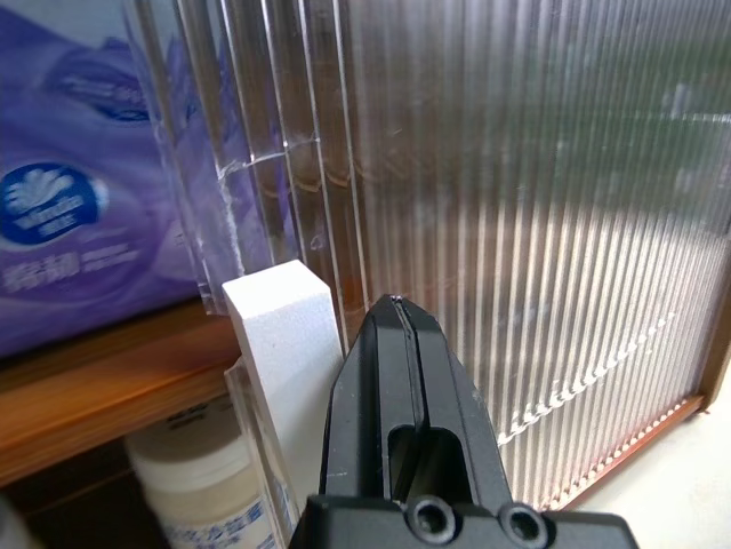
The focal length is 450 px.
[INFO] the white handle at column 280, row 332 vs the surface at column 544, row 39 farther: the surface at column 544, row 39
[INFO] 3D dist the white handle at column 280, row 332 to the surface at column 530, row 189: 15.7 centimetres
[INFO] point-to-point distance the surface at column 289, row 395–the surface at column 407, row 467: 2.9 centimetres
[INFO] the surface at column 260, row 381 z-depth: 8.7 centimetres
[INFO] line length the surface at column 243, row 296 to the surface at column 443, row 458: 4.9 centimetres
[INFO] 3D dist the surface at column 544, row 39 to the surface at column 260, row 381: 17.2 centimetres
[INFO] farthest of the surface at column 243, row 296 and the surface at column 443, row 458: the surface at column 243, row 296
